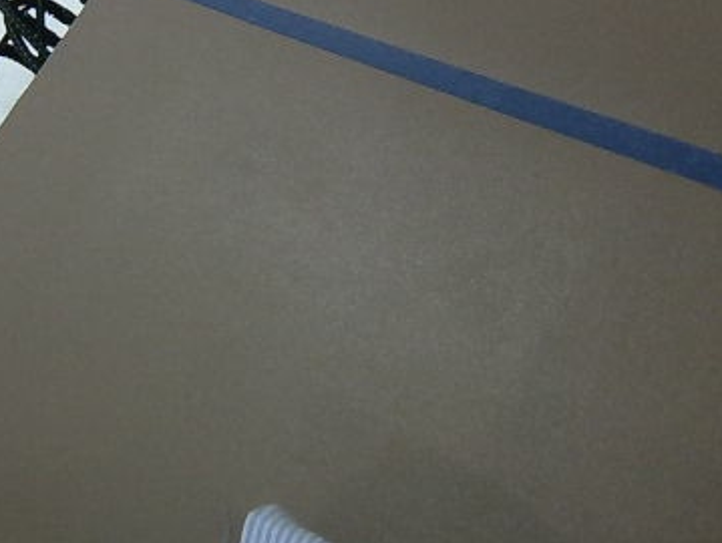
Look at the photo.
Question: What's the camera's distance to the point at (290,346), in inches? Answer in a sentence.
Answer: The point at (290,346) lies at roughly 11.3 inches from the camera.

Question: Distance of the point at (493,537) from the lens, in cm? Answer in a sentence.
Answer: In camera coordinates, the point at (493,537) has a depth of 24.5 centimeters.

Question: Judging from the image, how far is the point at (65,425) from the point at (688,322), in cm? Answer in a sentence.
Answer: The point at (65,425) and the point at (688,322) are 19.7 centimeters apart.

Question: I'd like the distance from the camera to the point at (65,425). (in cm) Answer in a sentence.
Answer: The estimated depth of the point at (65,425) from the camera is 30.8 centimeters.

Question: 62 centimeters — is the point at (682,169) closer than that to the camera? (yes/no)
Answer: yes

